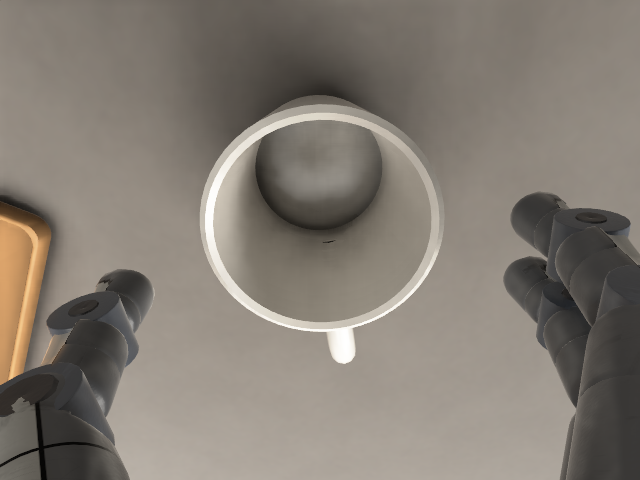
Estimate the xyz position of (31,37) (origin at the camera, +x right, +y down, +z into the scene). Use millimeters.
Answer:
(-130, -91, 168)

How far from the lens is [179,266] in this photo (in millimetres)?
217

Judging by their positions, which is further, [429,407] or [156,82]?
[429,407]

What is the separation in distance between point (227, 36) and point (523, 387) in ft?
0.925

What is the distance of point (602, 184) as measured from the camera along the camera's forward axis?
0.201 meters

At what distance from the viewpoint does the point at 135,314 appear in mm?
115

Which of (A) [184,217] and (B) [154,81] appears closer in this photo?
(B) [154,81]

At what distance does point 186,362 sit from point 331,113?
20.6 cm

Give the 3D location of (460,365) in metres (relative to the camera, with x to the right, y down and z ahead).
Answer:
(0.094, 0.084, 0.251)

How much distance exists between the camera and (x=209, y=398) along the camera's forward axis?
25.9 cm

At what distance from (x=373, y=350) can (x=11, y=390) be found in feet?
0.656

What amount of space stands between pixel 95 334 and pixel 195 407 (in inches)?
7.67

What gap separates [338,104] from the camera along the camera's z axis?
10.6 centimetres

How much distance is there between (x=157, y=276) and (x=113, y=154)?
0.072 meters

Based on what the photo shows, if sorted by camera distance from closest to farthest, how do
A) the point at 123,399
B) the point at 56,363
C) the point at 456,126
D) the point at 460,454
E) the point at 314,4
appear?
the point at 56,363
the point at 314,4
the point at 456,126
the point at 123,399
the point at 460,454

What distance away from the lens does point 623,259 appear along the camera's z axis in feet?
0.248

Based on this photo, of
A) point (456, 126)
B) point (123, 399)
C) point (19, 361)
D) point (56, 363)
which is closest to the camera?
point (56, 363)

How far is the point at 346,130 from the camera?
18.1 centimetres

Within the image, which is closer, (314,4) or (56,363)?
(56,363)

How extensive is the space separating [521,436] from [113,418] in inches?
11.74

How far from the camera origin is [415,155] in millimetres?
106

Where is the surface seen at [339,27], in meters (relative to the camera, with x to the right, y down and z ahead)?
(0.009, -0.096, 0.169)

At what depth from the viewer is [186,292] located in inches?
8.82
